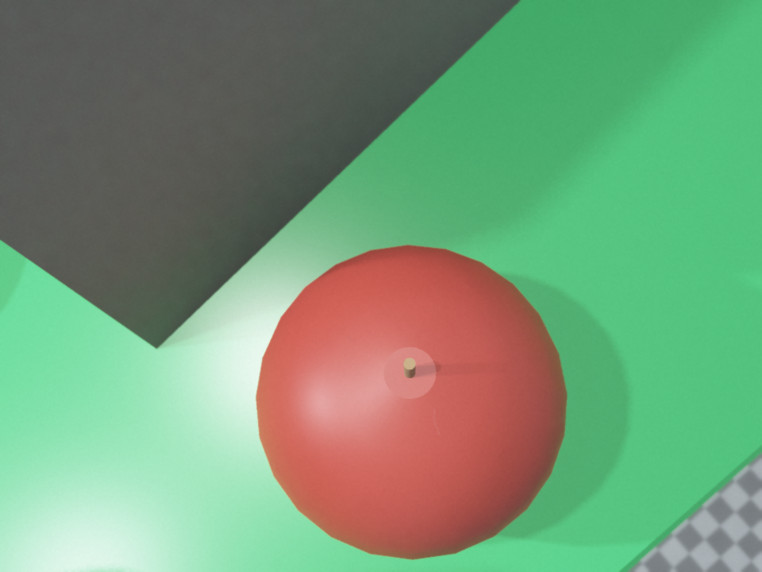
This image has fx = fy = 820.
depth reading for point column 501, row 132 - 27.6 cm
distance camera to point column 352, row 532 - 19.0 cm
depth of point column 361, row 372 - 18.0 cm
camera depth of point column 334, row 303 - 19.1 cm
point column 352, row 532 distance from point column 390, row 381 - 3.9 cm
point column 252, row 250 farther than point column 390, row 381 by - 8.4 cm
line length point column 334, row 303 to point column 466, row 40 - 12.9 cm
